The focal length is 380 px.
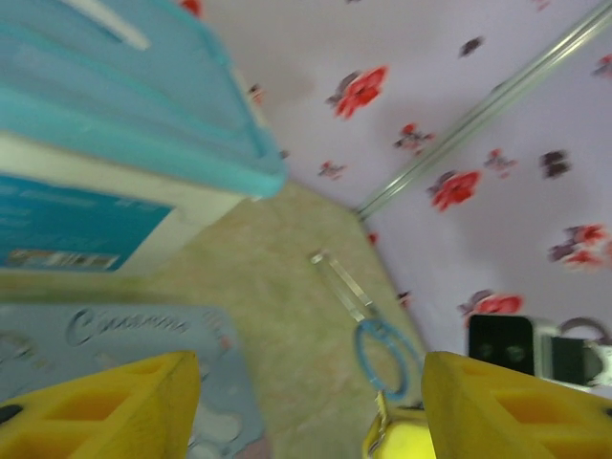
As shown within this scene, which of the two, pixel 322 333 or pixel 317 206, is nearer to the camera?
pixel 322 333

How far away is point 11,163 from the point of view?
0.20 m

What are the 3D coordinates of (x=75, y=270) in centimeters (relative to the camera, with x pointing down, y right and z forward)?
(3.3, -18.8, 30.4)

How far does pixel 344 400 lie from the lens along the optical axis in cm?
47.4

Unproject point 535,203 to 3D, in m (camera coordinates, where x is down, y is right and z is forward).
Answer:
(-0.050, 0.446, 0.723)

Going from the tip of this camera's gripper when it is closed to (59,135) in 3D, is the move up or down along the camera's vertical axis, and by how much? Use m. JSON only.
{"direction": "up", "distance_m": 0.075}

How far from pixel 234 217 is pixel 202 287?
154 mm

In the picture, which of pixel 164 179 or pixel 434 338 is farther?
pixel 434 338

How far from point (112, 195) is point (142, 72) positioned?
8.5cm

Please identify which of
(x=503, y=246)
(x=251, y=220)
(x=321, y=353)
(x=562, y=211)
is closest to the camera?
(x=321, y=353)

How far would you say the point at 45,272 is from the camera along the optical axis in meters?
0.29

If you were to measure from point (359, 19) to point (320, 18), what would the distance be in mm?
65

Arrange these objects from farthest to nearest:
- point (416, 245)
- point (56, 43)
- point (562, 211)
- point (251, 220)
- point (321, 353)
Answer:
point (416, 245), point (562, 211), point (251, 220), point (321, 353), point (56, 43)

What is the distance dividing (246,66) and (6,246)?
431 mm

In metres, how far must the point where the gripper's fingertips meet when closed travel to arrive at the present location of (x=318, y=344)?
0.43

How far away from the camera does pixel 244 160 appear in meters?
0.27

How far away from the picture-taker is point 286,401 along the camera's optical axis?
405 mm

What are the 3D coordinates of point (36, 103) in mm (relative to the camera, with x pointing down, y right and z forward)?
(-56, -121, 167)

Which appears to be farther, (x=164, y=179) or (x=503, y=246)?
(x=503, y=246)

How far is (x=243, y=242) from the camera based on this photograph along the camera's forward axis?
52.8 centimetres

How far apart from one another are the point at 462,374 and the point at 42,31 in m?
0.25

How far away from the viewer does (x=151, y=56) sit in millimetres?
271

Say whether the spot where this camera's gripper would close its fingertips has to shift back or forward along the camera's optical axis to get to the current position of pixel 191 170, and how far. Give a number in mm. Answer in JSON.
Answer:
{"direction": "forward", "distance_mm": 142}

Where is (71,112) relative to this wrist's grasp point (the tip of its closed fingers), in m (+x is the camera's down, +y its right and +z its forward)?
(-0.086, -0.113, 0.083)

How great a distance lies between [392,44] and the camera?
63.2cm

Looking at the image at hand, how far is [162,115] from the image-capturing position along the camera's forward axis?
0.23 meters

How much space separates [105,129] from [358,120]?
23.85 inches
